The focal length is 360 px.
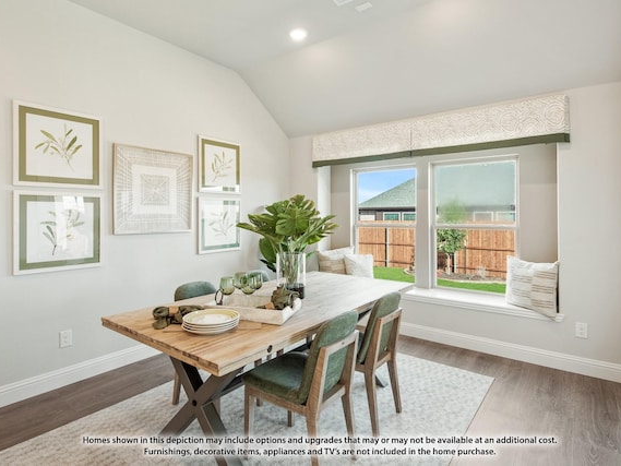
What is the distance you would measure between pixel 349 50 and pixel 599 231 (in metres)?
2.66

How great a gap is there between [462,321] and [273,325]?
2430 millimetres

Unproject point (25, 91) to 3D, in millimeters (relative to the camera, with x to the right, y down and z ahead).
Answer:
(-2037, -1016, 2640)

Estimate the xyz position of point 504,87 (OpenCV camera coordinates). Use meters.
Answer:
(1.73, -1.29, 3.16)

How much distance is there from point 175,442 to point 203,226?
218cm

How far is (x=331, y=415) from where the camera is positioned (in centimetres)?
236

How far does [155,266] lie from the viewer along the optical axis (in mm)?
3453

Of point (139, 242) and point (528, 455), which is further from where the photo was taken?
point (139, 242)

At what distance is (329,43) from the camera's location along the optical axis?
3453 millimetres

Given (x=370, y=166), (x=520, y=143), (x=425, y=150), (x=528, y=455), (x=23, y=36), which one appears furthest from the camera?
(x=370, y=166)

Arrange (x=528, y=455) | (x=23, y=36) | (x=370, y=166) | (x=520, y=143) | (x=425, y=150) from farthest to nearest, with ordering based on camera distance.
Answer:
(x=370, y=166)
(x=425, y=150)
(x=520, y=143)
(x=23, y=36)
(x=528, y=455)

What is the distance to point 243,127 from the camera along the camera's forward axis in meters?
4.28

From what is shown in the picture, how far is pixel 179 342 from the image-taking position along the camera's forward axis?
1.61m

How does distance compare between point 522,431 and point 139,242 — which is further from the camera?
point 139,242

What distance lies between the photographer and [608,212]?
109 inches

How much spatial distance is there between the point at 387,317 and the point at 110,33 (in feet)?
10.5

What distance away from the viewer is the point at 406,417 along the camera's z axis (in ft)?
7.67

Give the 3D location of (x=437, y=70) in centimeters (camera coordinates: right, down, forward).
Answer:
(116, -148, 327)

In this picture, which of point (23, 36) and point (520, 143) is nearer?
point (23, 36)

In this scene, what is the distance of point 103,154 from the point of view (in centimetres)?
304

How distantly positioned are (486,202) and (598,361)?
1.69 m

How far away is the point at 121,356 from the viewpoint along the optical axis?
321 cm

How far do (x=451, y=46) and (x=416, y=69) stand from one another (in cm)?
38
